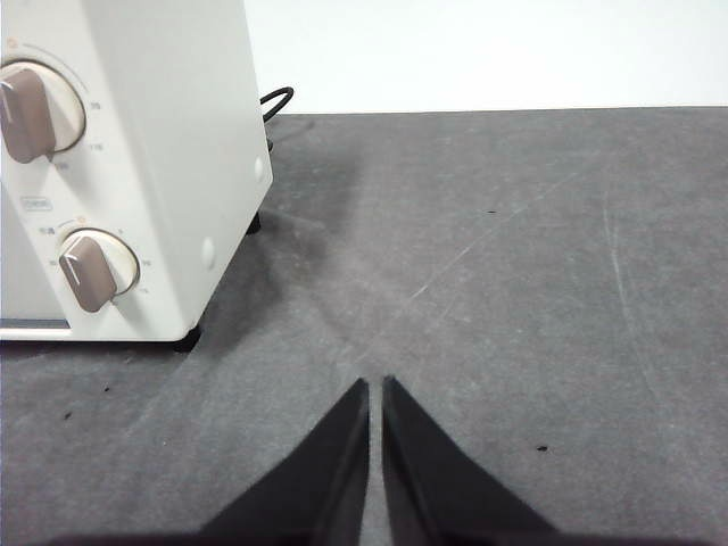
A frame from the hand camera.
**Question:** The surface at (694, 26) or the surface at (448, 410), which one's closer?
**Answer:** The surface at (448, 410)

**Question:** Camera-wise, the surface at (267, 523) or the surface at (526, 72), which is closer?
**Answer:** The surface at (267, 523)

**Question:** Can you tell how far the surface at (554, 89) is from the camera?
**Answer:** 63.7 centimetres

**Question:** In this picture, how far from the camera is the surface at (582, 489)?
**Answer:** 22.3 centimetres

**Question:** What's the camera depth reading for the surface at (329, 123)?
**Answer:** 64.7 centimetres

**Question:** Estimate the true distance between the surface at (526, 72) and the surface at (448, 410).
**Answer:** 50.5 centimetres

